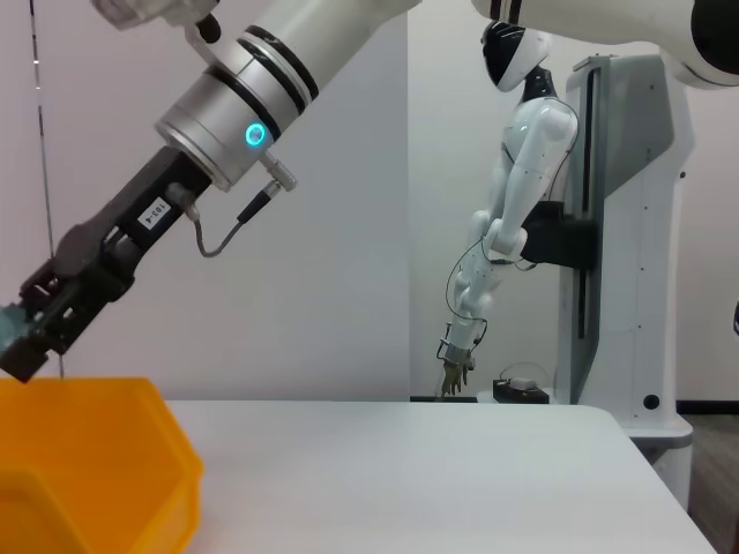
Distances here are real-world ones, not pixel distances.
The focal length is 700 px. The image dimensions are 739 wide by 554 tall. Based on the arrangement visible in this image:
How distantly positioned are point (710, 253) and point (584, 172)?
100.3cm

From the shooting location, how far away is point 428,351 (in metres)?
2.394

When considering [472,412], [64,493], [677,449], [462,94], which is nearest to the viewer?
[64,493]

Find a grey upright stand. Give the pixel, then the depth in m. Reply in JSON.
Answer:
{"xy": [618, 231], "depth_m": 1.919}

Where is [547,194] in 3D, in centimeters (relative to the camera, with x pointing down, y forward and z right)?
(-24.7, 203.6, 53.6)

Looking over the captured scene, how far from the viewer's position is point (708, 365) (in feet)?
9.024

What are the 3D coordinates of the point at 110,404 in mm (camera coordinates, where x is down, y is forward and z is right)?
(80, 456, -162)

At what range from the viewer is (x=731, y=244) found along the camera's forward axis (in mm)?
2660

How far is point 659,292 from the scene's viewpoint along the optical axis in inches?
75.52

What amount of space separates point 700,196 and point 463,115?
3.351 ft

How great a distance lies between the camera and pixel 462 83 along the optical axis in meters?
2.230

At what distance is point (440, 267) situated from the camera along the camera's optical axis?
2.357 m

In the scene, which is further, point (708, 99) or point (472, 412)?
point (708, 99)

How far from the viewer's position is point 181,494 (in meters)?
0.431

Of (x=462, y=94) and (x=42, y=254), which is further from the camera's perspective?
(x=462, y=94)

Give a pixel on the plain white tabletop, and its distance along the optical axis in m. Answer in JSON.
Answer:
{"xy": [440, 473], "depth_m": 0.585}

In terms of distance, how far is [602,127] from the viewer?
190.2cm

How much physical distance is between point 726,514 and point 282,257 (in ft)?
6.097

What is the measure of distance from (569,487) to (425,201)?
5.950ft
